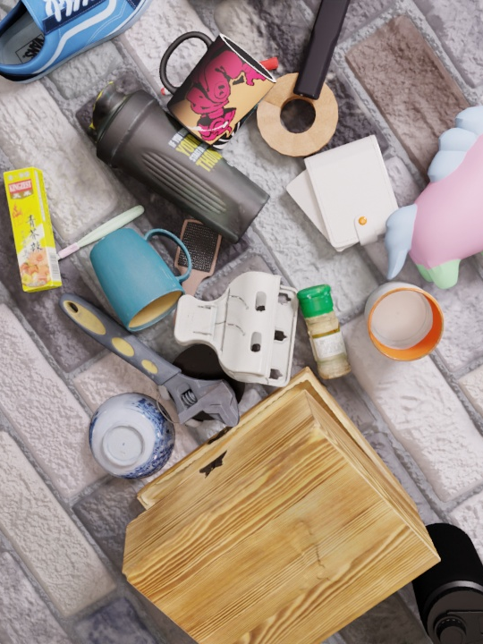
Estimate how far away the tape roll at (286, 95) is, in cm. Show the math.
Edge pixels: (297, 73), (297, 157)
Real span across the line of sight ≈ 9.8 cm
Apparent span = 157 − 73 = 84 px
Focal length ≈ 820 px
Depth = focal length × real span ÷ apparent span = 820 × 9.8 ÷ 84 = 95.7 cm
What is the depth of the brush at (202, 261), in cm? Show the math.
Edge pixels: (203, 223), (187, 294)
Real span across the line of sight ≈ 8.9 cm
Apparent span = √((203 − 187)² + (294 − 223)²) = 73 px
Depth = focal length × real span ÷ apparent span = 820 × 8.9 ÷ 73 = 100.0 cm
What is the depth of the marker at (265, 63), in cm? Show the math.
Edge pixels: (161, 89), (278, 62)
Real span across the line of sight ≈ 14.2 cm
Apparent span = √((278 − 161)² + (89 − 62)²) = 120 px
Depth = focal length × real span ÷ apparent span = 820 × 14.2 ÷ 120 = 97.0 cm
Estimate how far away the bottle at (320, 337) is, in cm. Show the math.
Edge pixels: (312, 286), (336, 378)
Real span across the line of sight ≈ 11.4 cm
Apparent span = √((336 − 312)² + (378 − 286)²) = 95 px
Depth = focal length × real span ÷ apparent span = 820 × 11.4 ÷ 95 = 98.4 cm
